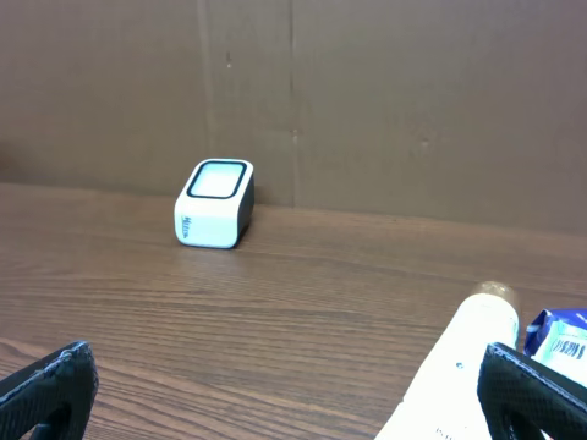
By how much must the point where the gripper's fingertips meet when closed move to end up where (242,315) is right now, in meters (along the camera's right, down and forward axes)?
(-0.050, 0.064, 0.313)

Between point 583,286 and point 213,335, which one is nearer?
point 213,335

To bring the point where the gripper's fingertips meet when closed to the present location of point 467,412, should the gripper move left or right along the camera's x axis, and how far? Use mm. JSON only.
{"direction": "right", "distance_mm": 116}

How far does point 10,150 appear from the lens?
0.795 metres

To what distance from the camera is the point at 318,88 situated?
586 mm

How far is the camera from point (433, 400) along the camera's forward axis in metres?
0.268

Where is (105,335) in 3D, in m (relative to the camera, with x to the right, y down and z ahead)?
(-0.182, 0.112, 0.380)

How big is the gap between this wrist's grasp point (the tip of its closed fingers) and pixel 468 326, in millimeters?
278

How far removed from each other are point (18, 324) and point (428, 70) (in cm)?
57.5

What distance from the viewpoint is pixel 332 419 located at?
296 mm

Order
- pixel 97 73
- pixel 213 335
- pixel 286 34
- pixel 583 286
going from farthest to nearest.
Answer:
1. pixel 97 73
2. pixel 286 34
3. pixel 583 286
4. pixel 213 335

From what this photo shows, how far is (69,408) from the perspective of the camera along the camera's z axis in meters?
0.083

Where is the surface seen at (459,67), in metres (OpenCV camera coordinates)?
(0.220, -0.202, 0.528)

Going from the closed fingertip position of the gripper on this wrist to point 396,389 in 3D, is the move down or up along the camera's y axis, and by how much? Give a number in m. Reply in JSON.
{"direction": "down", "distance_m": 0.102}

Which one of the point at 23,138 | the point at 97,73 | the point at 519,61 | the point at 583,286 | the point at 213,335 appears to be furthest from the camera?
the point at 23,138

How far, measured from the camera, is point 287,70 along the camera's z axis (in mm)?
586

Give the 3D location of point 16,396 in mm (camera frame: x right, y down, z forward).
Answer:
(-48, 31, 67)

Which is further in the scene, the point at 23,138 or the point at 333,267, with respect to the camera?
the point at 23,138

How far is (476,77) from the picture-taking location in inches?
20.78

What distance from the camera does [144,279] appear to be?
47.0cm

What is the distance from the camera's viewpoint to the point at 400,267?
0.491m

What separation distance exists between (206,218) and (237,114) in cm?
20.1

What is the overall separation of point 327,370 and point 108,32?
2.042 feet

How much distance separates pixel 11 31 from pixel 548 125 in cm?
87.6

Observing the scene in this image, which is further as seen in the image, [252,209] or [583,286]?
[252,209]

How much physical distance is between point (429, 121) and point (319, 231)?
0.221 meters

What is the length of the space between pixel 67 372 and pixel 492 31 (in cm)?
58.1
